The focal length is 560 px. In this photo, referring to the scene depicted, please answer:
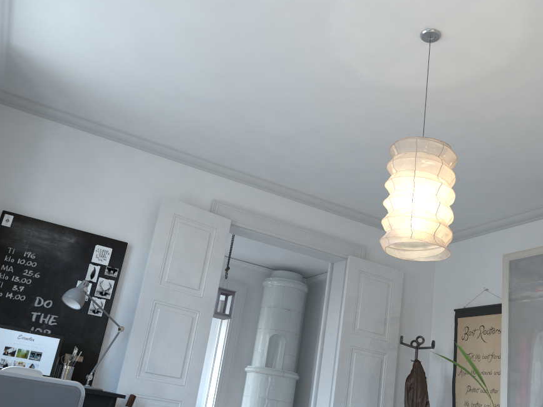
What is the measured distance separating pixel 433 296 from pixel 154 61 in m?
3.84

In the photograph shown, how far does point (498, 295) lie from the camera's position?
16.6ft

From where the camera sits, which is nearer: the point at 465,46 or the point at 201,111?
the point at 465,46

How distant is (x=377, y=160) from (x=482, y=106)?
3.62ft

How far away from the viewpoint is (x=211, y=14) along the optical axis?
314cm

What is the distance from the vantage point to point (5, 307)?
4053 mm

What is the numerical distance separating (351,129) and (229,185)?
150 cm

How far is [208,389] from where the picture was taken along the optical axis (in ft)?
25.9

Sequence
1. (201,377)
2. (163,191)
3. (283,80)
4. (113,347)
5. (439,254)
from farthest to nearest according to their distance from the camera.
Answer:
(201,377), (163,191), (113,347), (283,80), (439,254)

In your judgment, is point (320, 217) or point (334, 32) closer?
point (334, 32)

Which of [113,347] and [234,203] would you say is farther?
[234,203]

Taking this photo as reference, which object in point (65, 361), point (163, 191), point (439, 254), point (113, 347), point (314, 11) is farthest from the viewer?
point (163, 191)

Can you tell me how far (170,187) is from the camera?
4899mm

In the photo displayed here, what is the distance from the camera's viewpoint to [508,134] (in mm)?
3805

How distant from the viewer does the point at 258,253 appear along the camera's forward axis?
7712mm

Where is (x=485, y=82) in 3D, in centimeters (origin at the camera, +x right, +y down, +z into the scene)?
(128, -72, 331)

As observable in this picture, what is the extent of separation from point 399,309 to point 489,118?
2500 mm

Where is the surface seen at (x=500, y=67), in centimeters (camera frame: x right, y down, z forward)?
(131, -78, 315)

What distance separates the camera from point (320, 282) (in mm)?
8368

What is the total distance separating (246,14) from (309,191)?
2473 millimetres

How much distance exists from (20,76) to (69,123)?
1.92ft

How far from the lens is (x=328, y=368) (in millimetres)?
5218

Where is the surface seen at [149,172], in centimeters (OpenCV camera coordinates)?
(-106, -27, 485)
